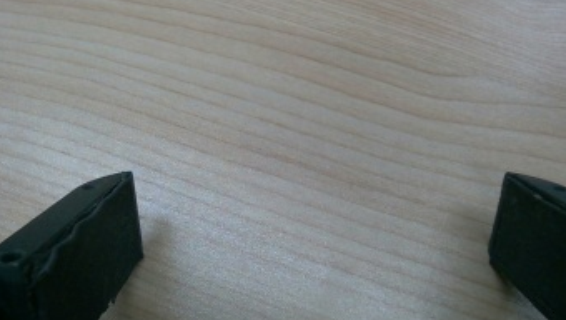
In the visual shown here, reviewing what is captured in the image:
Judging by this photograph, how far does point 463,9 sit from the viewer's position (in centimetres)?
13.6

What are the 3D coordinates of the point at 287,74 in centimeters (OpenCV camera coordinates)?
(0.1, -2.9, 12.2)

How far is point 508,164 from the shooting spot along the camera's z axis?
0.352ft

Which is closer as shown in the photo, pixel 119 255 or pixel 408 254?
pixel 119 255

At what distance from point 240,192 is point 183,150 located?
2.2cm

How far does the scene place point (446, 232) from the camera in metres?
0.098

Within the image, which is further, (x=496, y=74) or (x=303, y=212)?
(x=496, y=74)

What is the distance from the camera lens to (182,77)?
4.81 inches

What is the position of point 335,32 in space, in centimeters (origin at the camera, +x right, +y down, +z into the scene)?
(1.9, -4.6, 13.1)

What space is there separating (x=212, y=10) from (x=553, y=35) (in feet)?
0.410

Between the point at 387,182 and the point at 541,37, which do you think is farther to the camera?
the point at 541,37

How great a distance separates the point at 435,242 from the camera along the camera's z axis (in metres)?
0.097

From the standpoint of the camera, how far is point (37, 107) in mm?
117

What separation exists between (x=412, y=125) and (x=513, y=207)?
0.140ft

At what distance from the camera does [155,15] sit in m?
0.135

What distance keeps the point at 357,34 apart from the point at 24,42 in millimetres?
120

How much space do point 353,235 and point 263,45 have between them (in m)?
0.073

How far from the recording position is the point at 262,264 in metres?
0.094

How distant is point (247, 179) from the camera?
0.105 meters

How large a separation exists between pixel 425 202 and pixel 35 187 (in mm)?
112

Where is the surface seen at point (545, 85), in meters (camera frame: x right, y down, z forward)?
(0.087, -0.025, 0.120)

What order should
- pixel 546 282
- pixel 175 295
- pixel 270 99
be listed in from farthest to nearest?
pixel 270 99 > pixel 175 295 > pixel 546 282

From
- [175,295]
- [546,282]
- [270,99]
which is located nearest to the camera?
[546,282]
